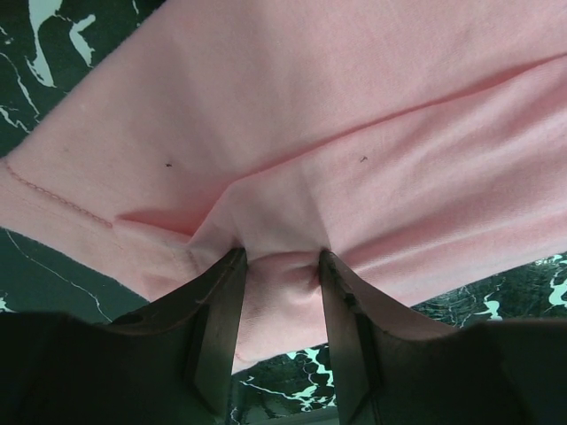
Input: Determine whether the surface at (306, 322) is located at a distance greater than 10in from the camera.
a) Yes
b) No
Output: b
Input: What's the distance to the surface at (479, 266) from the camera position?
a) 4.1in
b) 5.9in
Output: b
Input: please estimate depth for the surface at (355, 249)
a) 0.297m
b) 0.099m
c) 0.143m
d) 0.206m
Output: c
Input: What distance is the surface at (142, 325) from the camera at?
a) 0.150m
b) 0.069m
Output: b
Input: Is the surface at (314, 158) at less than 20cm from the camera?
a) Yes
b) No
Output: a
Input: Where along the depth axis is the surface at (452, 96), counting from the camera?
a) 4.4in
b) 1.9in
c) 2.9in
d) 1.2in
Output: a
